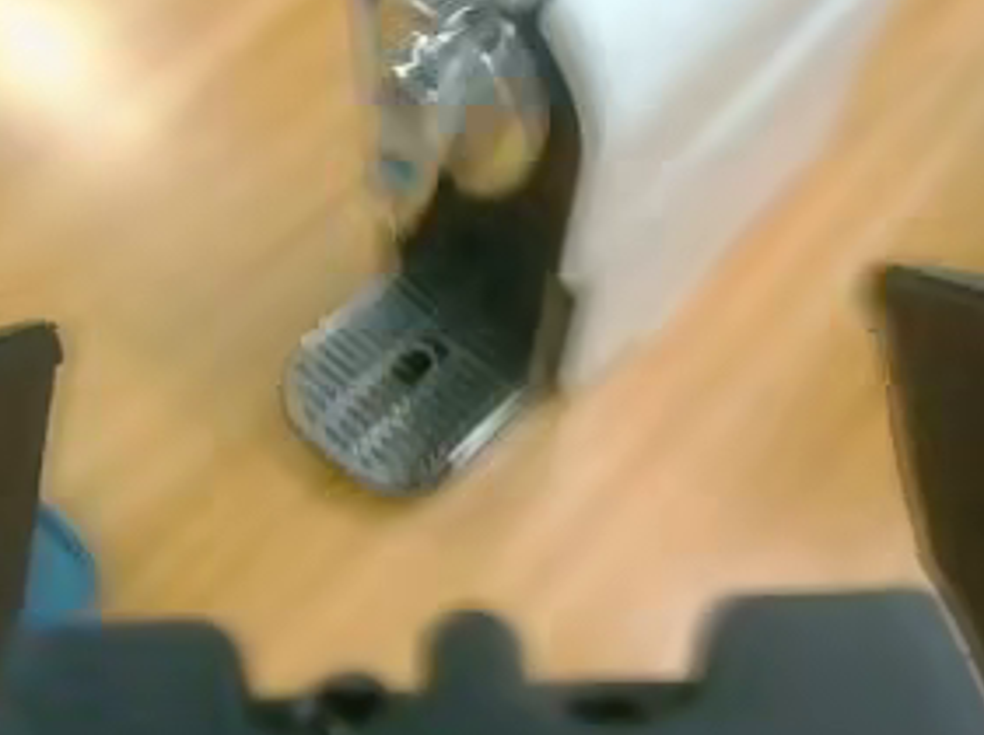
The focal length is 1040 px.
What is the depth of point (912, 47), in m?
0.541
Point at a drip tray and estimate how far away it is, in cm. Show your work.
Position in the image: (386, 390)
Opposite edges: (323, 324), (468, 461)
Size in pixels = √((468 - 323)² + (461 - 324)²) = 199 px
Physical size ≈ 8.4 cm
Distance = focal length · physical size / size in pixels = 1040 · 8.4 / 199 = 43.9 cm
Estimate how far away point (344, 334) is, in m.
0.431
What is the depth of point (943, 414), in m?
0.102
